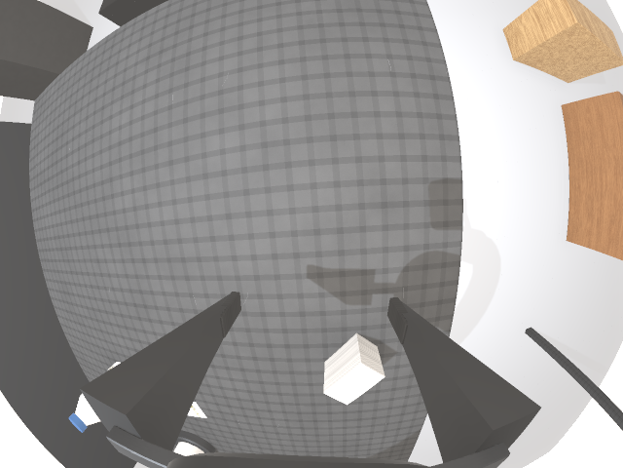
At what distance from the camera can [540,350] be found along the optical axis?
1.086 metres

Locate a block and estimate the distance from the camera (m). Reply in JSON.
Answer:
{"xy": [352, 370], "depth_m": 0.192}

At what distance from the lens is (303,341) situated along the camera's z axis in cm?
24.4

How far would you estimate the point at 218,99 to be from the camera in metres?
0.201

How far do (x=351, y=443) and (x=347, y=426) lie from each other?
0.056 meters

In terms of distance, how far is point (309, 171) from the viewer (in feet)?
0.686

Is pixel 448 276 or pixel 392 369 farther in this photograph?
pixel 392 369

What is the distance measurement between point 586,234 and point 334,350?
5.437 ft

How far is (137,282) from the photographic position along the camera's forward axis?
0.813ft

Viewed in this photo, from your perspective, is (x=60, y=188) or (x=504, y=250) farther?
(x=504, y=250)

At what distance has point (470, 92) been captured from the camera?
847mm

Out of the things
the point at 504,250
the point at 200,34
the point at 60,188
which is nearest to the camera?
the point at 200,34

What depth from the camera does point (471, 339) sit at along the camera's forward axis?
109.1cm

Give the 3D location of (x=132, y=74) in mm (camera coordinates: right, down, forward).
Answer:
(-222, -198, 197)

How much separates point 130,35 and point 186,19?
0.099m

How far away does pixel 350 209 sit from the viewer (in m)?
0.213

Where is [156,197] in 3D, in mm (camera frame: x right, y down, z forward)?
(-169, -40, 224)

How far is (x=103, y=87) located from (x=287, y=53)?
0.264 metres
